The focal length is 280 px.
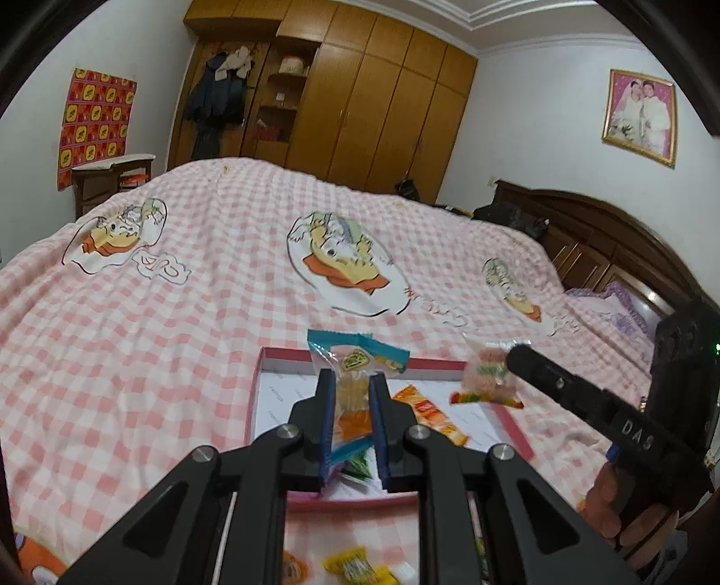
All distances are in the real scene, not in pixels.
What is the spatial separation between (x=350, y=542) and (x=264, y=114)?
319.8 cm

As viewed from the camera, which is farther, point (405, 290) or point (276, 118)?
point (276, 118)

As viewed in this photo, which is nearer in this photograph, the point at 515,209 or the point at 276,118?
the point at 515,209

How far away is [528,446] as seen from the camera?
22.4cm

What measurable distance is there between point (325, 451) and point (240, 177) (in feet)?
2.451

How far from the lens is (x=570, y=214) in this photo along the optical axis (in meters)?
1.201

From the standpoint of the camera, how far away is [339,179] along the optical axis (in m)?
2.465

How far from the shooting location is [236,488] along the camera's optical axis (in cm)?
6.1

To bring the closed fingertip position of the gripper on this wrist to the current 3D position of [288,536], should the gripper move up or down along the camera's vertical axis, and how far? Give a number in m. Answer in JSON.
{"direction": "down", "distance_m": 0.130}

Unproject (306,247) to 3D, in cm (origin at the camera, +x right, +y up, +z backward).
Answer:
(-8.6, 12.4, -55.2)

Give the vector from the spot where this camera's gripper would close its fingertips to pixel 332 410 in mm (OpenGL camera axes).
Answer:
(-5, -2, 36)

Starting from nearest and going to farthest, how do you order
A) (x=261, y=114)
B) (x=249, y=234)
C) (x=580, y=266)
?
(x=249, y=234)
(x=580, y=266)
(x=261, y=114)

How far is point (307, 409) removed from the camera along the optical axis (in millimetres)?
91

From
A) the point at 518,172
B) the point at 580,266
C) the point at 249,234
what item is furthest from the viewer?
the point at 518,172

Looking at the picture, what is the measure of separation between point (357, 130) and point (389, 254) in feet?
7.162

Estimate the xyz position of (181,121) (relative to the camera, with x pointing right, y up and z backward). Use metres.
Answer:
(-1.873, 2.091, -2.144)

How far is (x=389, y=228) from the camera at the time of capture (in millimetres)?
716

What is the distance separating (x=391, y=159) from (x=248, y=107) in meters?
1.645

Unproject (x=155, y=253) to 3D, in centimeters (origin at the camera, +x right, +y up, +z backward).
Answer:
(-35.1, 9.9, -40.6)

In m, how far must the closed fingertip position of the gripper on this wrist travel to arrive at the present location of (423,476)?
0.071

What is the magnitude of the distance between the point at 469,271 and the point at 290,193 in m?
0.538

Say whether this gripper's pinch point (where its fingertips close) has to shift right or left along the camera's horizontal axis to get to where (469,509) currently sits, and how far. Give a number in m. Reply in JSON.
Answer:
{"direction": "right", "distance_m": 0.029}

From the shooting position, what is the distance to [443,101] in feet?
6.988

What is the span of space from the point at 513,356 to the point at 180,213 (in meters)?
0.660

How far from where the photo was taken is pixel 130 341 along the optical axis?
0.241 meters

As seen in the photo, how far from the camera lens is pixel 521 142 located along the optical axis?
5.139 feet

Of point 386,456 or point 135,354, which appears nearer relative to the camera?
point 386,456
